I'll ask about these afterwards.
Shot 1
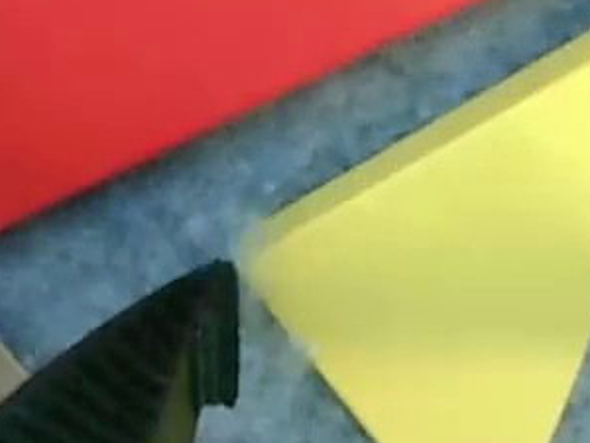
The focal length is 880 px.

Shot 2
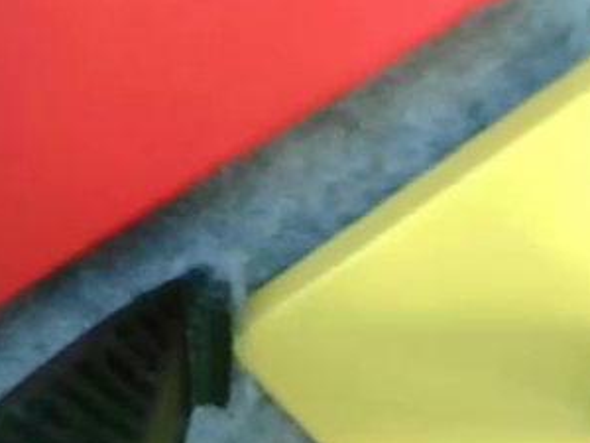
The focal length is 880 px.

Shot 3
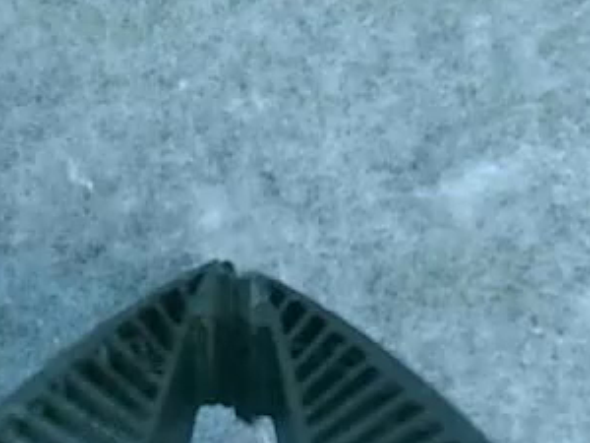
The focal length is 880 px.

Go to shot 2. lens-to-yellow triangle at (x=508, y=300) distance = 11.0 cm.
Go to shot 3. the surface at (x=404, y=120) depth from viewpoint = 14.9 cm.
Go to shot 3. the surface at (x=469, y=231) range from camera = 14.6 cm.
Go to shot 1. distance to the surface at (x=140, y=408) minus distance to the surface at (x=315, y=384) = -3.8 cm.
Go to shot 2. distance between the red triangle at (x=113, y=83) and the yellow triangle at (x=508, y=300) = 5.4 cm.
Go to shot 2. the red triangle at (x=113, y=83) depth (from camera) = 9.7 cm.
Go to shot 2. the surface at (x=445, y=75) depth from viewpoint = 10.3 cm.
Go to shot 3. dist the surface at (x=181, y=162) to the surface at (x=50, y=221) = 2.5 cm.
